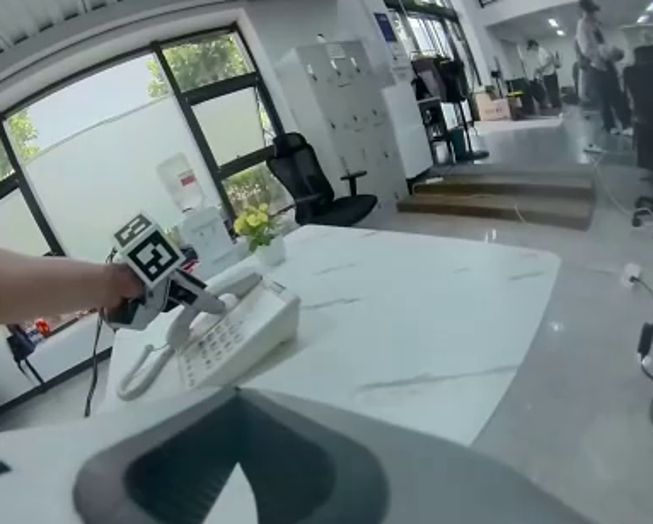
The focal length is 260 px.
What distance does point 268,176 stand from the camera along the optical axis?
2.85m

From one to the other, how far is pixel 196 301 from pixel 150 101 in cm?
262.7

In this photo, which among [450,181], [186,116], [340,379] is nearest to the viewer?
[340,379]

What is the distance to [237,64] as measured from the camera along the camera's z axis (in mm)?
2334

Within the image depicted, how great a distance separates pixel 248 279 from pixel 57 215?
2526 mm

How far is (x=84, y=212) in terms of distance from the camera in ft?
5.41

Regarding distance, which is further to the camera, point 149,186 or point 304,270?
point 149,186

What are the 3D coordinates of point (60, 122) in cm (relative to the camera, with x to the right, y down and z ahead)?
(-228.8, -135.2, 135.1)

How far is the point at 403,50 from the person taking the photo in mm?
3329

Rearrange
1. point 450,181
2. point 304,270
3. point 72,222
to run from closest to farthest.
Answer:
point 304,270 → point 72,222 → point 450,181

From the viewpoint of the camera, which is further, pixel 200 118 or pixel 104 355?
pixel 200 118

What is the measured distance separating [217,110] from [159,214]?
4.168ft

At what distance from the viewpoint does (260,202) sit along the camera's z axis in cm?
284.0

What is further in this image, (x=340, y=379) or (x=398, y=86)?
(x=398, y=86)

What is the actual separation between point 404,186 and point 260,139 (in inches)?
67.65

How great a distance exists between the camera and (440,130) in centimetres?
358.3

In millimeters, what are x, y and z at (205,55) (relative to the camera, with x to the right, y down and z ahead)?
(-1123, -2236, 2103)

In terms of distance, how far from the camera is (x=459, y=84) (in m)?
3.27

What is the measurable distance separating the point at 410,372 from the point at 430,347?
0.141 feet

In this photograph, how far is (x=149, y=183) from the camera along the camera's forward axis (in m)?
2.00

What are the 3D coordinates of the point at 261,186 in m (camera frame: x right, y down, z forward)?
(-0.711, -0.869, 2.828)

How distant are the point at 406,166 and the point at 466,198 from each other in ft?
2.67

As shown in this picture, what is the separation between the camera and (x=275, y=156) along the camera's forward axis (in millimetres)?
1992
